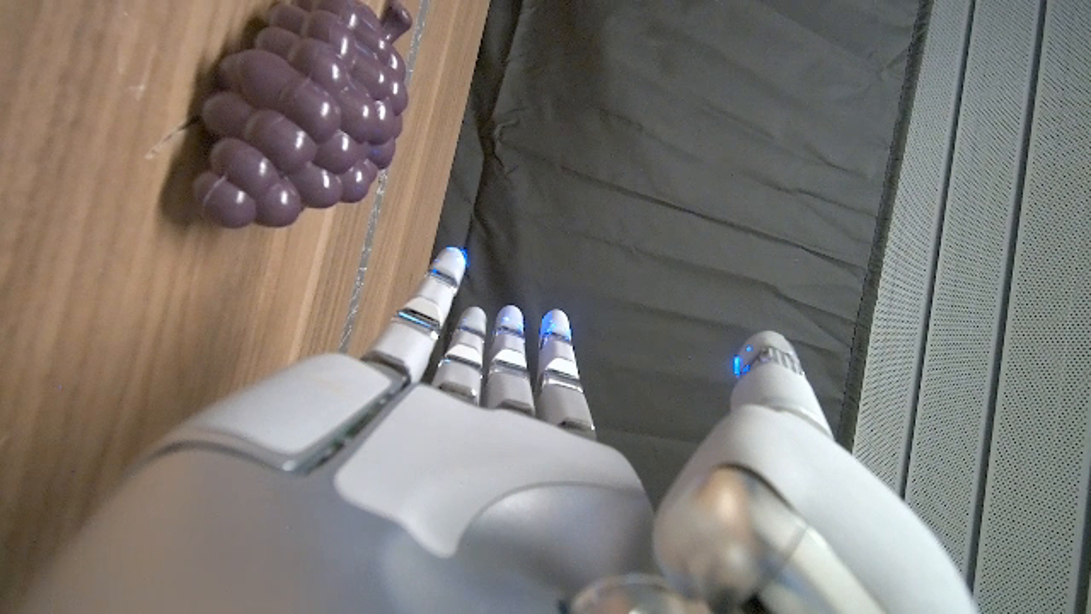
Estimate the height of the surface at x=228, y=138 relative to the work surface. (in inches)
0.6 in
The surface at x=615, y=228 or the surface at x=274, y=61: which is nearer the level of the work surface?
the surface at x=274, y=61
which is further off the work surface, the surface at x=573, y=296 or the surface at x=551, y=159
the surface at x=573, y=296
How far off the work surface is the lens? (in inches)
5.1 in
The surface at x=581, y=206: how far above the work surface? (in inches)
8.6 in
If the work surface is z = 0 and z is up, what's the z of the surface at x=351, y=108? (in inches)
1.9 in
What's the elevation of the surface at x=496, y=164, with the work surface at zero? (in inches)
2.6 in
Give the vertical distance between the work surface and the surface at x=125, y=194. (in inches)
0.0 in
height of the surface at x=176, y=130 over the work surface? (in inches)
0.0 in
